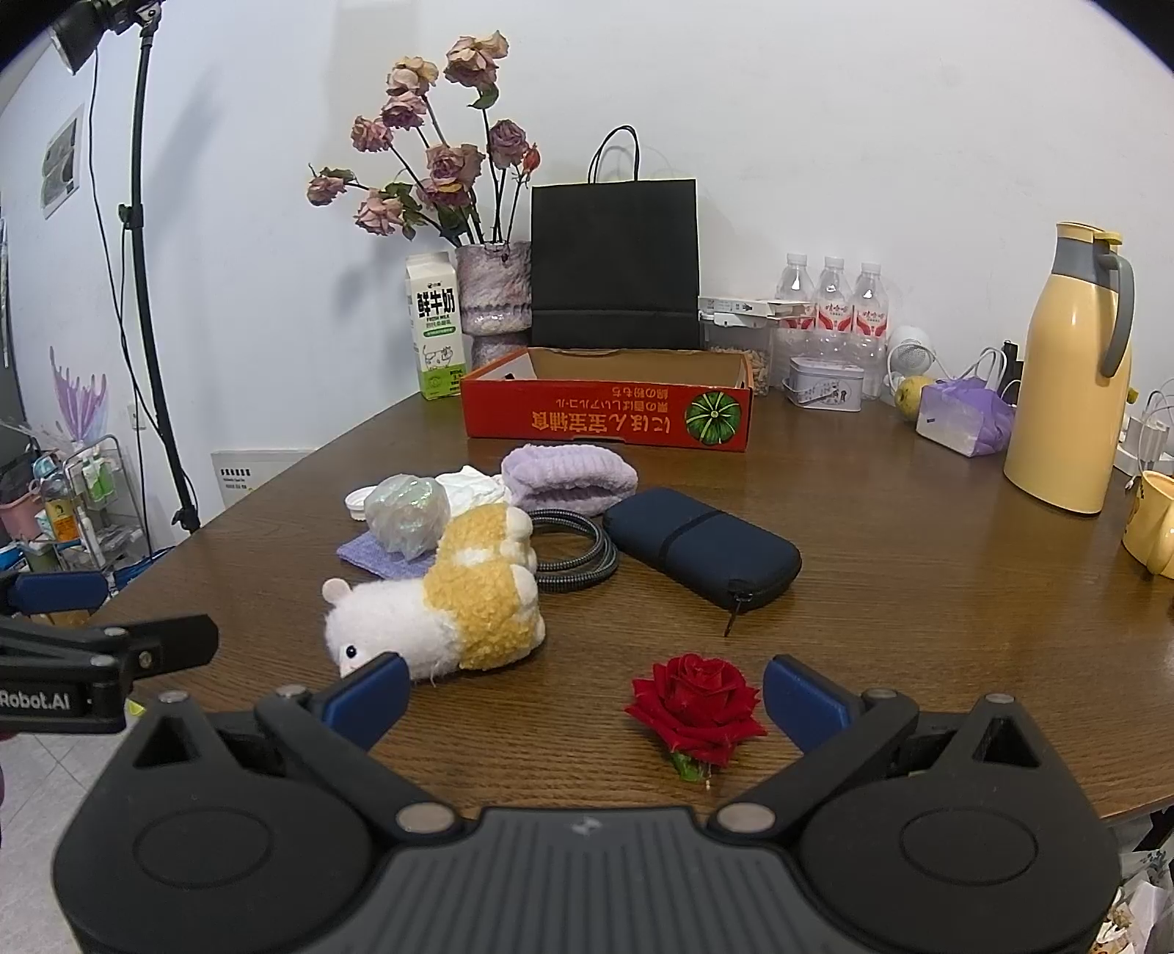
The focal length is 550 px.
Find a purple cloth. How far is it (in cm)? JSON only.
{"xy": [585, 478], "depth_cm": 41.1}
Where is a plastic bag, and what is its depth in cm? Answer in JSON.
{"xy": [405, 511], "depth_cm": 35.8}
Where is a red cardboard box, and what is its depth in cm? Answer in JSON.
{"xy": [670, 398], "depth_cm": 55.4}
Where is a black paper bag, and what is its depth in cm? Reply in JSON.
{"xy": [613, 249], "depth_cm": 71.9}
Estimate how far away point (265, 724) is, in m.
0.07
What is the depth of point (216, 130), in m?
0.80
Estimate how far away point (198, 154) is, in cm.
82.8
